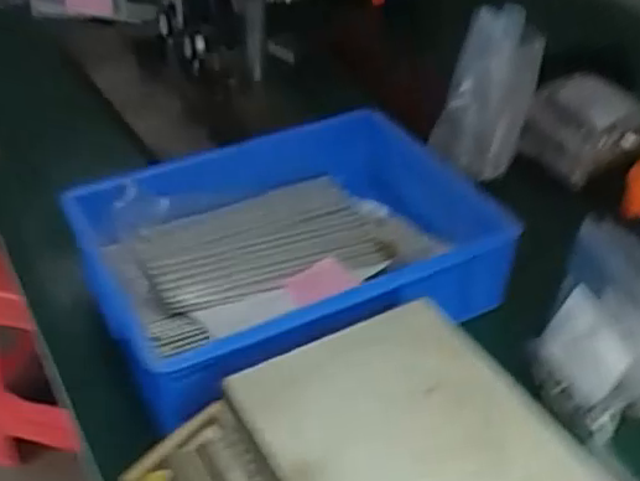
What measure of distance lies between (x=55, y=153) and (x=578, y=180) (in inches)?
29.88

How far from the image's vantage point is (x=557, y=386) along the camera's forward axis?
0.731 m

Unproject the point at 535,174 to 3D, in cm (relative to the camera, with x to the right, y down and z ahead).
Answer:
(29.0, -8.9, 102.2)

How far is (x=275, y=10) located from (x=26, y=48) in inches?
15.46

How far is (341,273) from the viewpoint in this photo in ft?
2.745

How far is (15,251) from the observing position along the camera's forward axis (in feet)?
3.259

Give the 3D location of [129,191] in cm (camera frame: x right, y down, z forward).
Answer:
(-19.8, -5.1, 80.3)

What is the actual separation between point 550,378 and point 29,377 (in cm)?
89.6

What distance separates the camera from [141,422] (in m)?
1.046

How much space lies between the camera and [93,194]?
79.5 cm

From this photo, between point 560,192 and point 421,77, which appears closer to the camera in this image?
point 560,192

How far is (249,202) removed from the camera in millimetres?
882

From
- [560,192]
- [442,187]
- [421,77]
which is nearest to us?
[442,187]

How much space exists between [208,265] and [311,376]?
0.230m

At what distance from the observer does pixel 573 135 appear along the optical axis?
100.2 centimetres

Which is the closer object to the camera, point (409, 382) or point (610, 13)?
point (409, 382)

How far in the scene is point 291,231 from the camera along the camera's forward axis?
2.807ft

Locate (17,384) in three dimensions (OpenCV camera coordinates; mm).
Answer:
(-505, 241, 1299)

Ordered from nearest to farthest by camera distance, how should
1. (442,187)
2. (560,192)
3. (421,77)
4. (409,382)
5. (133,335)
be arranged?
(409,382)
(133,335)
(442,187)
(560,192)
(421,77)

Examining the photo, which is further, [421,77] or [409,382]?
[421,77]

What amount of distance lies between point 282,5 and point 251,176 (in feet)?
1.481

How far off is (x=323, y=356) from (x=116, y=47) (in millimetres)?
701

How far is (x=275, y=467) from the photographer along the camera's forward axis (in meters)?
0.570
